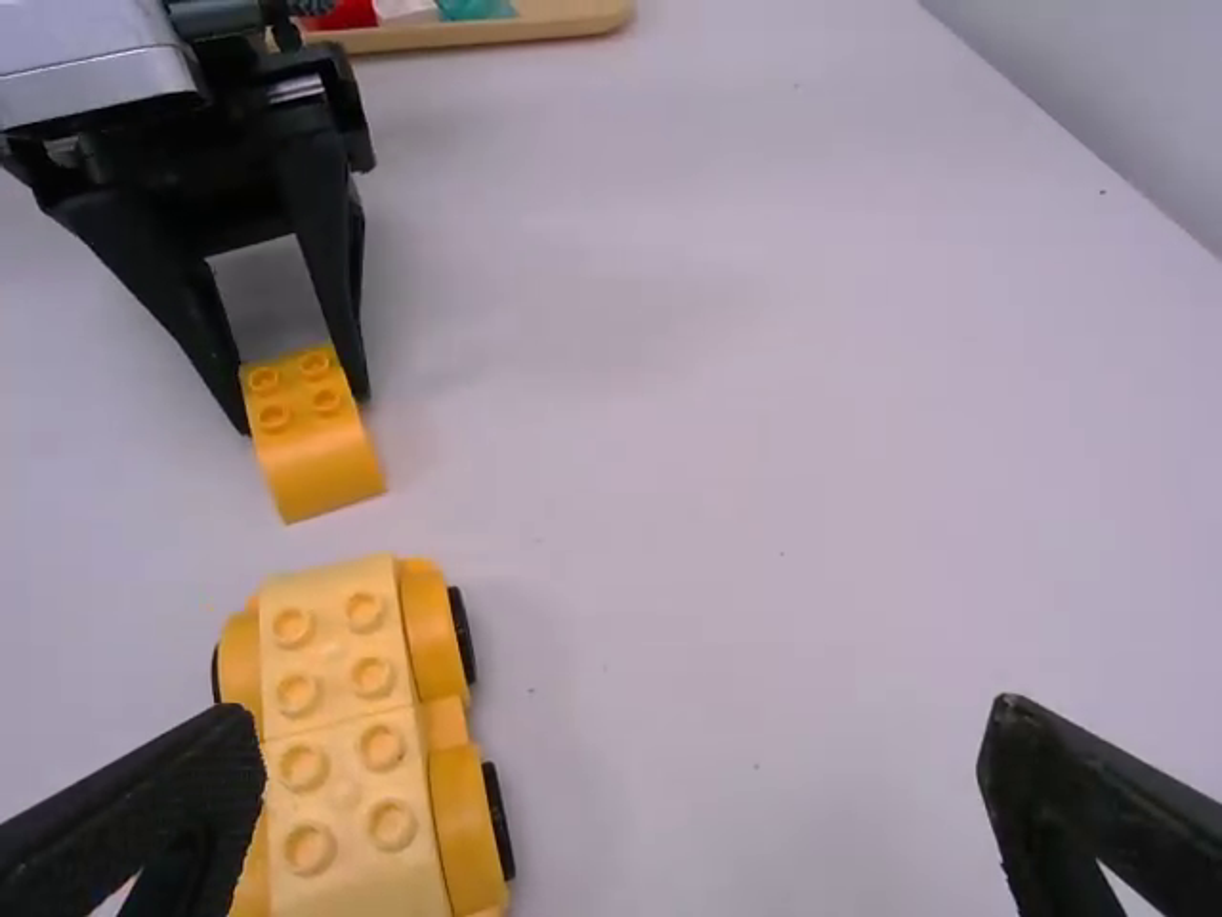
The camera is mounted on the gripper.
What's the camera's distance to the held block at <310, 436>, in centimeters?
22.8 cm

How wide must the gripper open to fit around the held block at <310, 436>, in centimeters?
3.2 cm

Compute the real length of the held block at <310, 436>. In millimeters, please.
54 mm

